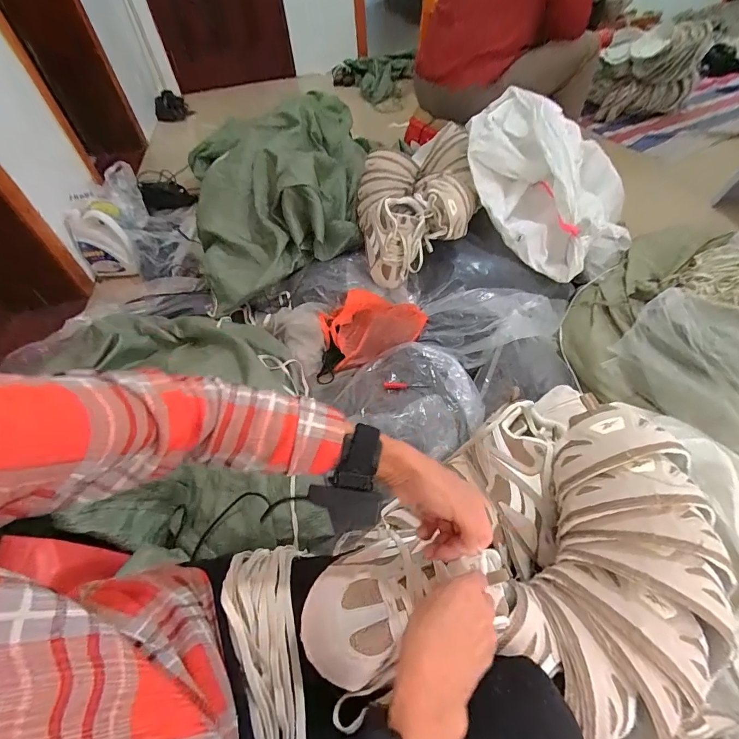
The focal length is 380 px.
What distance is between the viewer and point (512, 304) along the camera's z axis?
1013mm

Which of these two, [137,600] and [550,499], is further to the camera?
[550,499]

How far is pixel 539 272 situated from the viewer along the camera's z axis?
3.420ft

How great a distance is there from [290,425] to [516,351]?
2.260 feet

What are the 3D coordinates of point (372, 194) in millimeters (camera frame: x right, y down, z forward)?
(9, -501, 1082)

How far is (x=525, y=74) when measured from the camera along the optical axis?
1.308 metres

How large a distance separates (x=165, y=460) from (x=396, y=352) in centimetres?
62.6

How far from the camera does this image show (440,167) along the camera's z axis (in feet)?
3.696

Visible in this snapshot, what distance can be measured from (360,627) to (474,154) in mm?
1069

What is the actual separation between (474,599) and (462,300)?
82.5cm

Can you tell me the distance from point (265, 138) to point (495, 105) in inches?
28.58

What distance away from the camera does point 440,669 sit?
0.266 m

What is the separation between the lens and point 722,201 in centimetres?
152.8

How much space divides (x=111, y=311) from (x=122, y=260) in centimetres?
46.4

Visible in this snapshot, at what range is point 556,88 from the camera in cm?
143.5

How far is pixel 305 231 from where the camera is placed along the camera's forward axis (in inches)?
41.73

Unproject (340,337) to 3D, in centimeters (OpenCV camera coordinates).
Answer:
(-7.2, -8.1, 94.8)

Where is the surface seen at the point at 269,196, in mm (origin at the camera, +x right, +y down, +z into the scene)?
(-301, -520, 1140)

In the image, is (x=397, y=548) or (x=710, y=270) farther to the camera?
(x=710, y=270)

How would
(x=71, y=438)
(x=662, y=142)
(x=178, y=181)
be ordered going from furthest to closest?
(x=662, y=142), (x=178, y=181), (x=71, y=438)

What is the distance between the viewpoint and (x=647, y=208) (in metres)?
1.591

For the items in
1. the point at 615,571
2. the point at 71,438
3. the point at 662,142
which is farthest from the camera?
the point at 662,142

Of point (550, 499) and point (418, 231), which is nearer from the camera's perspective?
point (550, 499)
